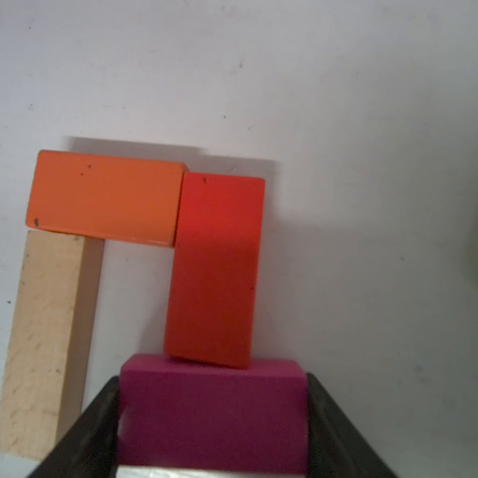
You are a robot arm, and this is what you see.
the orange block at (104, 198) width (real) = 29 millimeters
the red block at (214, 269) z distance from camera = 92 millimeters
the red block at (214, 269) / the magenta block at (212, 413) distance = 41 millimeters
